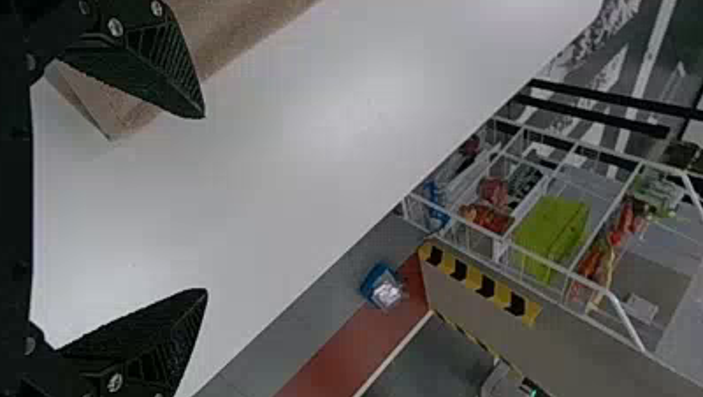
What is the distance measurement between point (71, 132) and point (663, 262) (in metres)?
2.677

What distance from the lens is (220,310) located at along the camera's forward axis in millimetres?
462

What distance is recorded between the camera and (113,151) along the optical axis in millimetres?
314

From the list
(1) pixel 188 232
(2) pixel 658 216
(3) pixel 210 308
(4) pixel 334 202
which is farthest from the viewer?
(2) pixel 658 216

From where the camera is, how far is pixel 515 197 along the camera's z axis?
235.5 cm

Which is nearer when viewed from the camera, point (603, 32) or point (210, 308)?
point (210, 308)

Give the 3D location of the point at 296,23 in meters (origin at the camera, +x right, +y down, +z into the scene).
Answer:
(-0.056, -0.176, 0.383)

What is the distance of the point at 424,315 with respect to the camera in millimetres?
3094

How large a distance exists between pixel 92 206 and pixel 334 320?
1964 millimetres

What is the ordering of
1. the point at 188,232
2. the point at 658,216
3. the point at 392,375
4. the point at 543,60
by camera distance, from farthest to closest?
the point at 392,375 → the point at 658,216 → the point at 543,60 → the point at 188,232

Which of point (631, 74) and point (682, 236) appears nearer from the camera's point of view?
point (682, 236)

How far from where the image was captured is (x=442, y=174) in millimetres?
2120

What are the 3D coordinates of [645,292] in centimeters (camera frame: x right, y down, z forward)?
(157.0, 50.2, 200.9)

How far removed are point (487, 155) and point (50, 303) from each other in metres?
2.251

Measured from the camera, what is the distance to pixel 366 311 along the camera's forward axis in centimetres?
239.2

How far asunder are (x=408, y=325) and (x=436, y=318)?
48.8 centimetres

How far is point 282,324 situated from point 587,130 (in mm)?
4165

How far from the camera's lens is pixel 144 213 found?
353 millimetres

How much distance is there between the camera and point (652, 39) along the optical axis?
463.9 centimetres

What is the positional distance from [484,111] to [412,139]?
21.2 centimetres

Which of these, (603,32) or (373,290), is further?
(603,32)

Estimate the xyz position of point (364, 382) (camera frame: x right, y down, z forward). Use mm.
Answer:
(97, 1364, 2808)

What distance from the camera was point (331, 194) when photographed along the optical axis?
1.703ft
